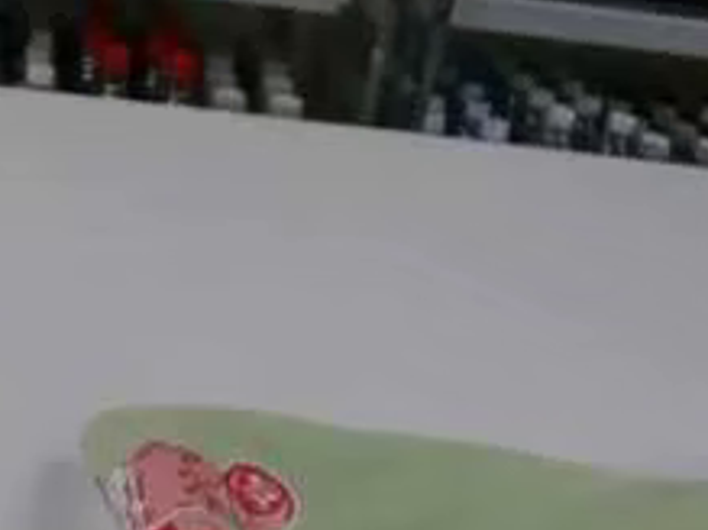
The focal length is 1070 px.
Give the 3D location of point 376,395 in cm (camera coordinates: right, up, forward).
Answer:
(0.7, -4.2, 34.3)

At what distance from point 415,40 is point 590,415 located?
88.8cm

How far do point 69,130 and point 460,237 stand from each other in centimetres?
18.0

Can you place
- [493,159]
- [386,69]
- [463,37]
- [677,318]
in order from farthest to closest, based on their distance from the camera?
[463,37] > [386,69] > [493,159] > [677,318]

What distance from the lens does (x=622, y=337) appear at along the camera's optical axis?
16.50 inches

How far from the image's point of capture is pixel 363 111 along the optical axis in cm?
123.6

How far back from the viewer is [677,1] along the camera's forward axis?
1.385 metres

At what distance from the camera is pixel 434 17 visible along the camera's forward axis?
119.3 cm

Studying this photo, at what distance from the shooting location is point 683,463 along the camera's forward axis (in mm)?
350

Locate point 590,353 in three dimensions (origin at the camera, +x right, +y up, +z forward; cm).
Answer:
(8.3, -3.3, 40.1)

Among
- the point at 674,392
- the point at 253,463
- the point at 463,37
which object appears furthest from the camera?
the point at 463,37

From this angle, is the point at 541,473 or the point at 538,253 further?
the point at 538,253

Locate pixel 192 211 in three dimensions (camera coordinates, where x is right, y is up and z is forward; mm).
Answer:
(-67, 22, 437)

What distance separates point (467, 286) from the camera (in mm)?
430

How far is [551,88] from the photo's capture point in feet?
5.054

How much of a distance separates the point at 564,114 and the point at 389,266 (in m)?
1.000

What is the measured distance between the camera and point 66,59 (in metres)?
1.294

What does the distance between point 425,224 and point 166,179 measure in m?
0.112

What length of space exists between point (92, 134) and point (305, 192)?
101 mm

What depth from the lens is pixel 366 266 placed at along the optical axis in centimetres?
42.5

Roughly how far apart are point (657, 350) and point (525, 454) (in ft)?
0.348

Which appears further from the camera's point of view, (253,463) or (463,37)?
(463,37)

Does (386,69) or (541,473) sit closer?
(541,473)
